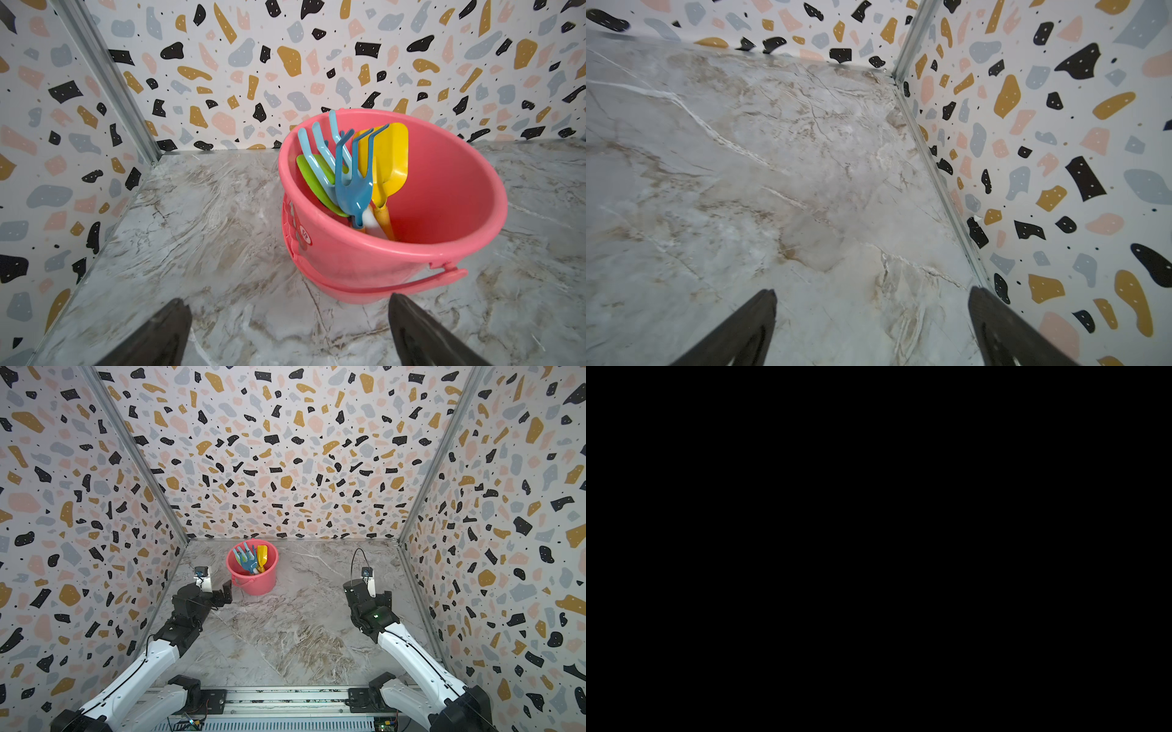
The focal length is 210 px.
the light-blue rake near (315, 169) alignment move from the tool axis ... right: 0.029 meters; up: 0.002 meters
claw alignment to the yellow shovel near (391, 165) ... right: 0.118 meters; up: 0.006 meters
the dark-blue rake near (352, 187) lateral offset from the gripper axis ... right: 0.068 meters
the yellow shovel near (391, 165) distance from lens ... 0.237 meters
